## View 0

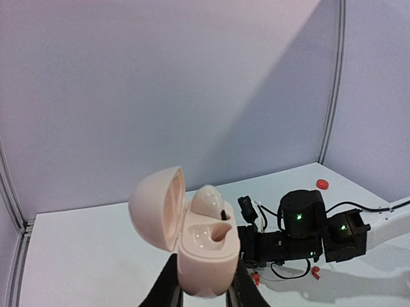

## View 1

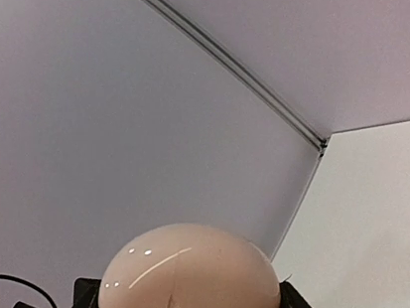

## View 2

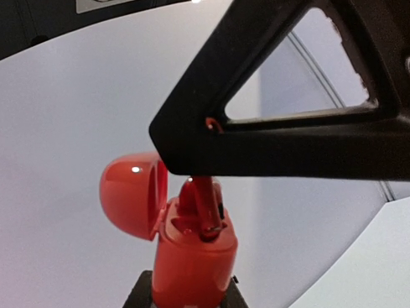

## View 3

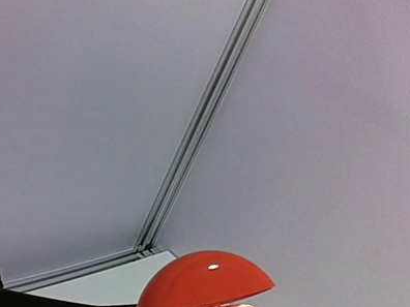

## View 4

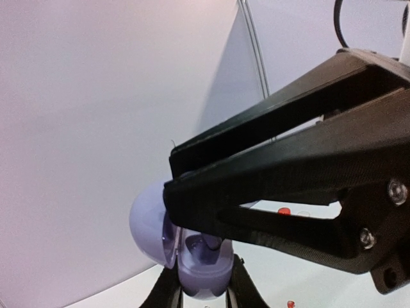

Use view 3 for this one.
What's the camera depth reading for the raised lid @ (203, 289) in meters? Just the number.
0.094
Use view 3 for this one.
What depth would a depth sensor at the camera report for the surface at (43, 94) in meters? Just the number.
0.448
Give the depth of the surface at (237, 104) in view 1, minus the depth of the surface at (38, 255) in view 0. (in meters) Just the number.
0.483
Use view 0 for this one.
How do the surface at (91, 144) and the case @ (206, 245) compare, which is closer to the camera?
case @ (206, 245)
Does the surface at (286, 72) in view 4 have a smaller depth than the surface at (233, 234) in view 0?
no
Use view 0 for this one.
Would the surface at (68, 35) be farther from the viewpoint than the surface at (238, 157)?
no
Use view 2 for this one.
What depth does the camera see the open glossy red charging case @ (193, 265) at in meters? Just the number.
0.070
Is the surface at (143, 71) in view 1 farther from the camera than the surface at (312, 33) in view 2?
no
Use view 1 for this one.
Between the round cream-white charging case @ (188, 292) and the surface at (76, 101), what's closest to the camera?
round cream-white charging case @ (188, 292)
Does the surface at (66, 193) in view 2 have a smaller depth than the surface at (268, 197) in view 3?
yes
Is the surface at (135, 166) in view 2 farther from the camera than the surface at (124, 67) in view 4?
no
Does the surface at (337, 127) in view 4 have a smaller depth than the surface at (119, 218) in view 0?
yes
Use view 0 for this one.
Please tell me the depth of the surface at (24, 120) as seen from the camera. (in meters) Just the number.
0.389
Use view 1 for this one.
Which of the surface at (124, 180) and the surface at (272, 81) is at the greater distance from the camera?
surface at (272, 81)
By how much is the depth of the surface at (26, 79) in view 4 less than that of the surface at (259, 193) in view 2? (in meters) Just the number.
0.335
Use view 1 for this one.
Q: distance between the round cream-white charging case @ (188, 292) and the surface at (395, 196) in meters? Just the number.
0.618
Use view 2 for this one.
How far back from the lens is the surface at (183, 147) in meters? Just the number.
0.065
